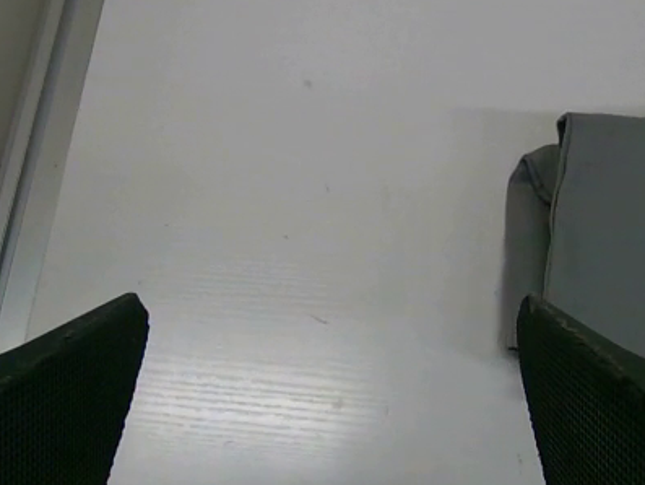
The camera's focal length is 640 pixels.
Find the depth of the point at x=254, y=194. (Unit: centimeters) 42.2 cm.
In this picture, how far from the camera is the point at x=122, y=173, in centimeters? 42.3 cm.
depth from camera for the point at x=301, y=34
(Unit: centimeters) 46.4 cm.
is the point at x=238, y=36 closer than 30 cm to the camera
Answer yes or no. No.
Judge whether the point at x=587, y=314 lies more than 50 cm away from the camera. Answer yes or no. No.
